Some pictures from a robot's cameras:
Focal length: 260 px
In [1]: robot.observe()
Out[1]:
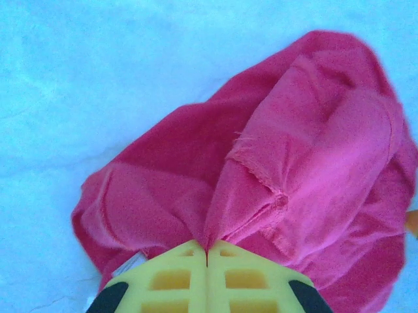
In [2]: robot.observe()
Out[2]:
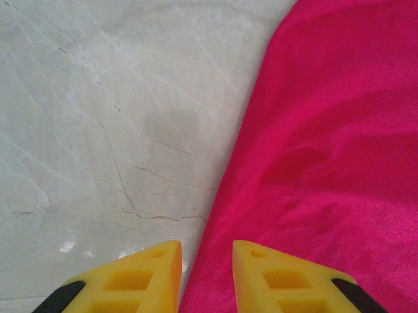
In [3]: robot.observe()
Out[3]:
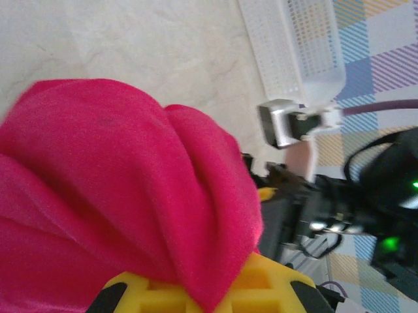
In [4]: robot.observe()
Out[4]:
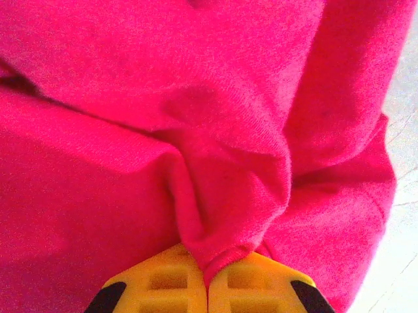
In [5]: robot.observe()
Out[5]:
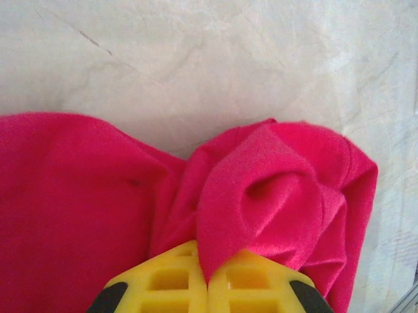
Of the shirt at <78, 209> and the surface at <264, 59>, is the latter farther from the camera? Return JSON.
{"answer": true}
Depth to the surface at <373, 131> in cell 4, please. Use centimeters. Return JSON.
{"answer_cm": 10.5}
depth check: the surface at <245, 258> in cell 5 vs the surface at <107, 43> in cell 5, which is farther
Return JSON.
{"answer": "surface at <107, 43> in cell 5"}
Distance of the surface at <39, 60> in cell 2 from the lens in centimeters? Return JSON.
{"answer_cm": 12.9}
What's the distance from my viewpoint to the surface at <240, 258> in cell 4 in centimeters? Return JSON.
{"answer_cm": 7.4}
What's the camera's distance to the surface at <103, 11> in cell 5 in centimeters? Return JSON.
{"answer_cm": 12.9}
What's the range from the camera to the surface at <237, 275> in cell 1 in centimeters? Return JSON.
{"answer_cm": 7.1}
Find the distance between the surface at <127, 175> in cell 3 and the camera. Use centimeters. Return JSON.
{"answer_cm": 7.5}
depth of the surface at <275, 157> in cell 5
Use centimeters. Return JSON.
{"answer_cm": 10.6}
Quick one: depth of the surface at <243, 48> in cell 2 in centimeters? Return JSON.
{"answer_cm": 14.2}
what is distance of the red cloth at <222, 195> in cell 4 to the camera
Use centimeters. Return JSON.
{"answer_cm": 8.3}
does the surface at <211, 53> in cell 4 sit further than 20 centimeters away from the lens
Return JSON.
{"answer": false}
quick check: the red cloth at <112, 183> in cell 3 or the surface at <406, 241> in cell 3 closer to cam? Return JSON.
{"answer": "red cloth at <112, 183> in cell 3"}
